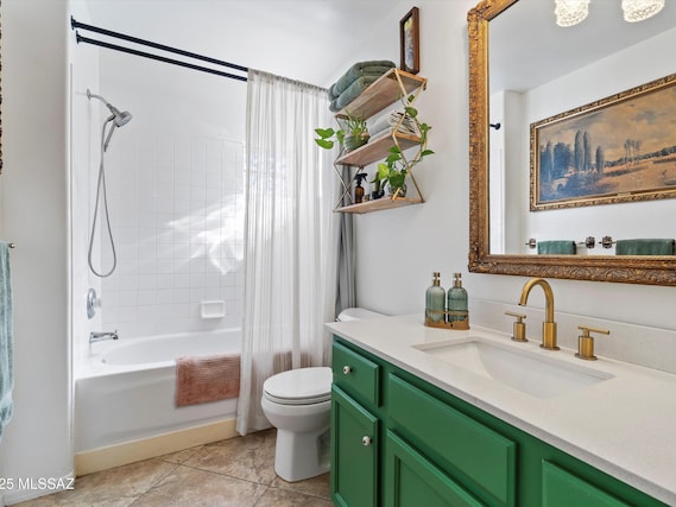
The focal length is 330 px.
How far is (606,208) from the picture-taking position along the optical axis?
983mm

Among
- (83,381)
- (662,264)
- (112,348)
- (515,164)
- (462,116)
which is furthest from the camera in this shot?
(112,348)

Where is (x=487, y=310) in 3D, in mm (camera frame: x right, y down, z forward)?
(625, 236, 1352)

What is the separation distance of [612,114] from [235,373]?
2203 millimetres

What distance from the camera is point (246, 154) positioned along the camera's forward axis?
6.85 feet

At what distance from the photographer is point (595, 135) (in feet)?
3.34

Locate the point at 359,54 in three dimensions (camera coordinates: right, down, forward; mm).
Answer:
(153, -1381, 2284)

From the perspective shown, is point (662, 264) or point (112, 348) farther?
point (112, 348)

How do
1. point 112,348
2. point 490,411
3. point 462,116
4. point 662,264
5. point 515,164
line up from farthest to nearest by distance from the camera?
point 112,348 > point 462,116 > point 515,164 > point 662,264 > point 490,411

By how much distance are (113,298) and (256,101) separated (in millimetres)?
1822

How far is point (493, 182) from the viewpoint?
1.35 meters

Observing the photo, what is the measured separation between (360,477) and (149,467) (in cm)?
133

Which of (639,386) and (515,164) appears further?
(515,164)

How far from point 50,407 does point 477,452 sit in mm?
1941

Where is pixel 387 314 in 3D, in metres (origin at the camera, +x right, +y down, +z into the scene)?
(0.31, 0.37, 2.03)

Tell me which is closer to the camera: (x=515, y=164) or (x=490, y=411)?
(x=490, y=411)

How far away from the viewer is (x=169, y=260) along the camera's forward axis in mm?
2744

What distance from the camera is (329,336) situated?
2309 millimetres

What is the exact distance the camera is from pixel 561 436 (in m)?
0.57

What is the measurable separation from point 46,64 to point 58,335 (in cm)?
129

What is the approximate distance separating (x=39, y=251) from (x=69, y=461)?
1043 mm

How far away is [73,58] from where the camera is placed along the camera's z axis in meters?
1.79

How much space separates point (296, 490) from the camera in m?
1.65
